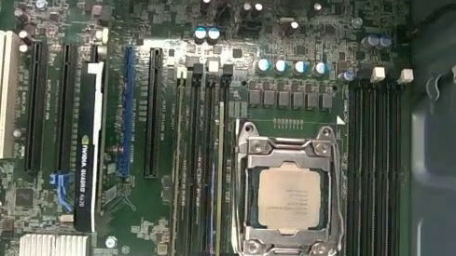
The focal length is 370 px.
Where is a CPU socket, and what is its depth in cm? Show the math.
Pixel: (286, 199)
Opposite edges: (233, 193), (339, 199)
Span in pixels = √((339 - 233)² + (199 - 193)²) = 106 px
Actual span ≈ 7.6 cm
Depth = focal length · actual span / span in pixels = 370 · 7.6 / 106 = 26.5 cm
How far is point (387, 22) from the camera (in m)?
0.272
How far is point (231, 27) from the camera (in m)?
0.266
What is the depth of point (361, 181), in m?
0.263
